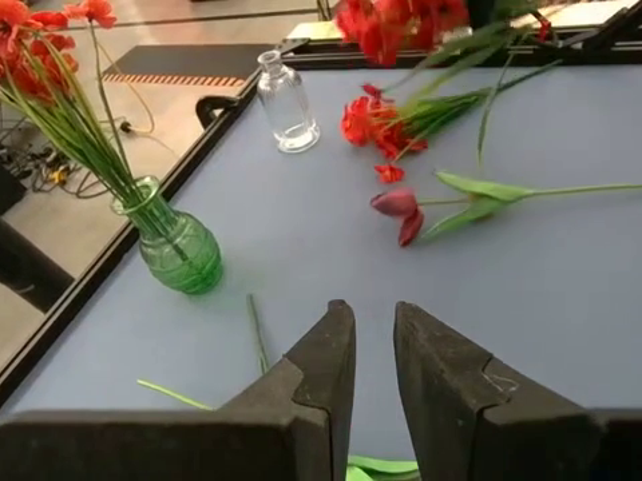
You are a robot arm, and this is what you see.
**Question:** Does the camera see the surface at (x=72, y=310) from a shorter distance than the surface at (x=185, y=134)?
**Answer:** Yes

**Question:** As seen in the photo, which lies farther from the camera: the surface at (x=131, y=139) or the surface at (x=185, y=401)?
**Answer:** The surface at (x=131, y=139)

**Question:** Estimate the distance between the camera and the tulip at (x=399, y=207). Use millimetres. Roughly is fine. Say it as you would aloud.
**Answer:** Four hundred forty-eight millimetres

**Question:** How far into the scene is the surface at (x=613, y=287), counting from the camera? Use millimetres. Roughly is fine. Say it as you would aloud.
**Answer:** Three hundred fifty-four millimetres

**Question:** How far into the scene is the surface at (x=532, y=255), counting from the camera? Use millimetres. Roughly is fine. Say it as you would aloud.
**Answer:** Three hundred ninety-five millimetres

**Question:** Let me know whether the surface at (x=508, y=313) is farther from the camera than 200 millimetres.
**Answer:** Yes

